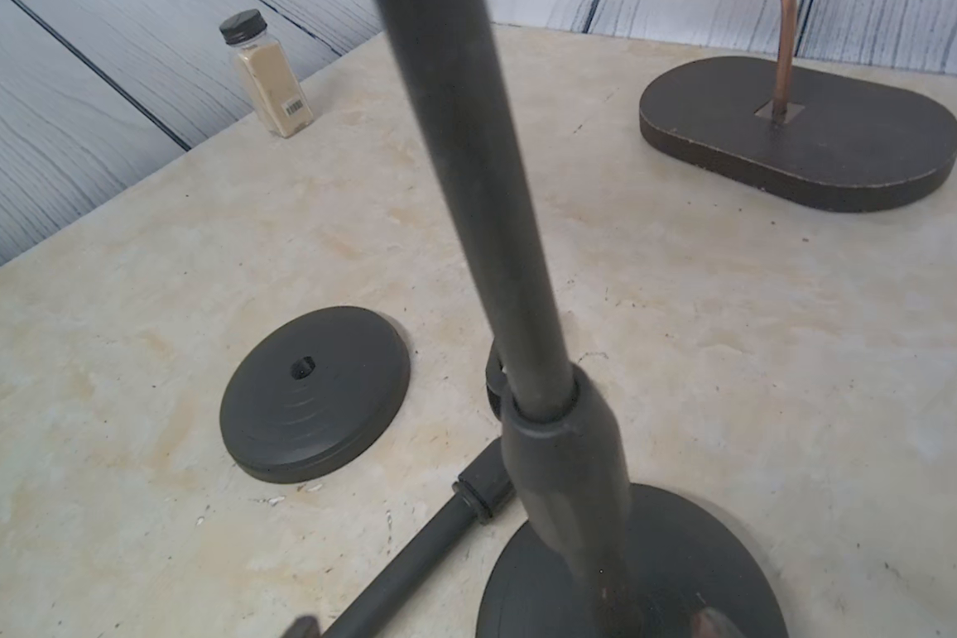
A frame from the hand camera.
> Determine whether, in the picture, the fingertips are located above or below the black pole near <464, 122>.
below
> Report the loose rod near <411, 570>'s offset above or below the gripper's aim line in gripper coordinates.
0.109 m down
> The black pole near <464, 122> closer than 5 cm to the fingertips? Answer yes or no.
no
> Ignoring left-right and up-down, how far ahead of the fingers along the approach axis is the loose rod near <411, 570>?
~0.101 m
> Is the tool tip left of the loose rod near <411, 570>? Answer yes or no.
no
